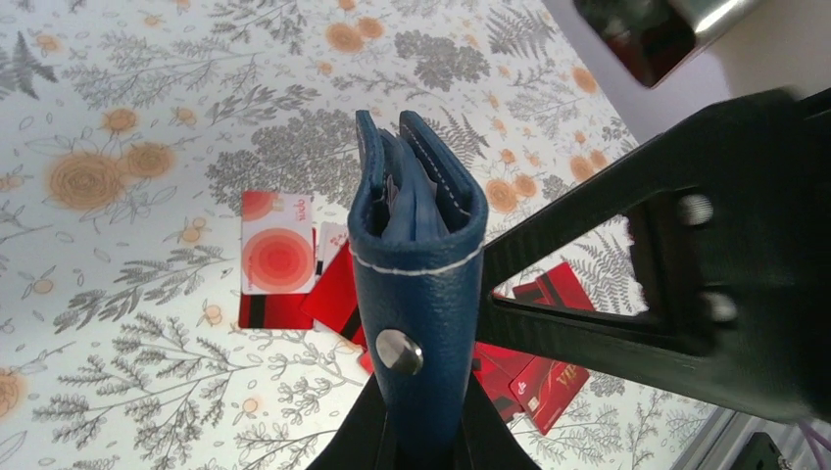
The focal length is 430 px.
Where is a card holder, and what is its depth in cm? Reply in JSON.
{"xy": [419, 206], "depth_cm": 5.9}
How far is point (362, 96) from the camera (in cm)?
43.2
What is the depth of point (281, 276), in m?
0.327
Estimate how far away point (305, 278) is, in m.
0.334
